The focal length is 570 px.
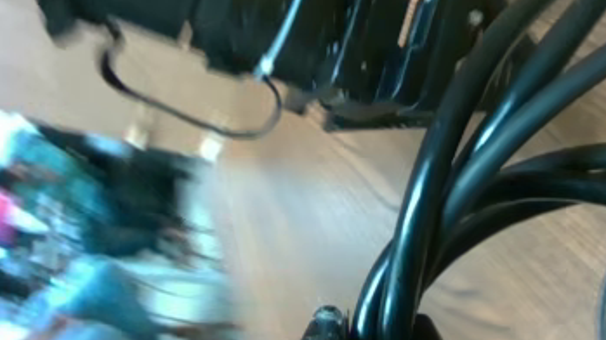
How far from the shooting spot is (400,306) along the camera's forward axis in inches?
2.93

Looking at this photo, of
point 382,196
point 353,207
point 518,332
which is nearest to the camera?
point 518,332

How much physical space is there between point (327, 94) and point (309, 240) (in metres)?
0.33

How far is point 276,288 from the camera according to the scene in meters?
0.59

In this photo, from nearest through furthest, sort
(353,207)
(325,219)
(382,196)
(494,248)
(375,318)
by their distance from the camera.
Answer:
1. (375,318)
2. (494,248)
3. (382,196)
4. (353,207)
5. (325,219)

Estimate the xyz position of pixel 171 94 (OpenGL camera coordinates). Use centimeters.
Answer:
(-18.8, 11.2, -85.8)

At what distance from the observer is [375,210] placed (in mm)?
454

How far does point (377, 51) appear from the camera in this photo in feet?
0.69

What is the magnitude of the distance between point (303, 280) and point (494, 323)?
0.25m

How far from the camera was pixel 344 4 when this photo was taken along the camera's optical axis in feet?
0.76

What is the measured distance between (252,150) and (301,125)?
5.25 inches

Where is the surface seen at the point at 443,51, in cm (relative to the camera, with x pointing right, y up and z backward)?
(5.1, 4.3, -19.7)

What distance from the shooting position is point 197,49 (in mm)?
235

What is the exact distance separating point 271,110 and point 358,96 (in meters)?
0.50

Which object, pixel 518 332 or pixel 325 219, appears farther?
pixel 325 219

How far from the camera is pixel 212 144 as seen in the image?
0.90 metres

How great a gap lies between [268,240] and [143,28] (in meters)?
0.42

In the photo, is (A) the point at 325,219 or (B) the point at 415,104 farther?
(A) the point at 325,219

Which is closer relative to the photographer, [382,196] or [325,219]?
[382,196]

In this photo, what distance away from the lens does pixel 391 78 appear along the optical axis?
0.21 meters

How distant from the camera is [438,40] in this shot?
7.73 inches

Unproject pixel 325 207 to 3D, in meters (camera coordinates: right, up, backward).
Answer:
(0.023, -0.034, -0.530)

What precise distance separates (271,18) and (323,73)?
0.099 feet
